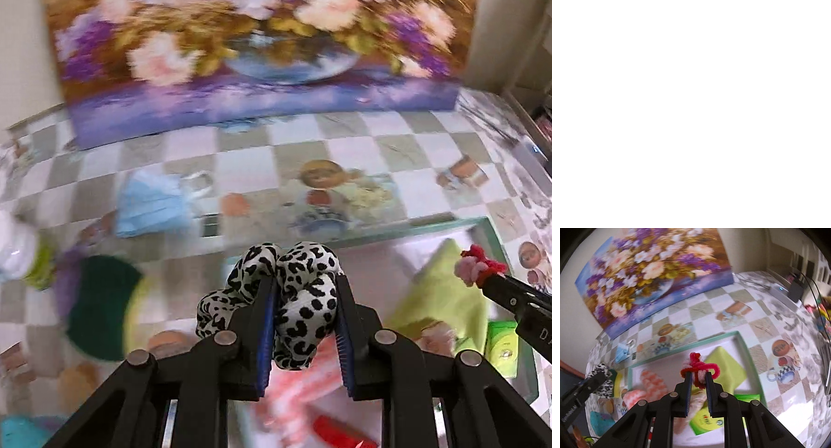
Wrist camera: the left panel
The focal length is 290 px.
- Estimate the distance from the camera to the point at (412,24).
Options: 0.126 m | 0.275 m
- 0.275 m
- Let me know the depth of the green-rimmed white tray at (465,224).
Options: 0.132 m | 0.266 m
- 0.266 m
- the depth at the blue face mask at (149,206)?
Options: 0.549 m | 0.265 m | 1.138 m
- 0.265 m
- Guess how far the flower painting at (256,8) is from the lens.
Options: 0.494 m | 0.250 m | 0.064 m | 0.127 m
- 0.250 m
